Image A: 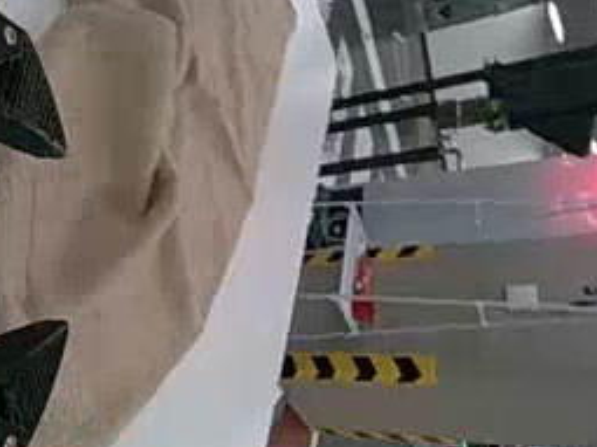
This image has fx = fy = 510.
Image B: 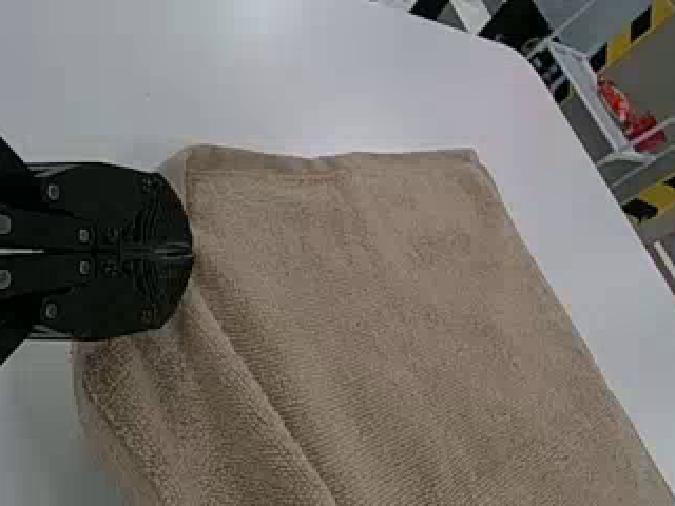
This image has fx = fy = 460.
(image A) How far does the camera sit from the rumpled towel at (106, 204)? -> About 1.2 ft from the camera.
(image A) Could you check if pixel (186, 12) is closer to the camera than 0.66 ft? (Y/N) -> N
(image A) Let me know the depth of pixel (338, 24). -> 15.2 ft, roughly.
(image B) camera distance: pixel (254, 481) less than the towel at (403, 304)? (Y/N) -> Y
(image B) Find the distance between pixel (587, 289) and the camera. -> Maybe 1.2 ft.
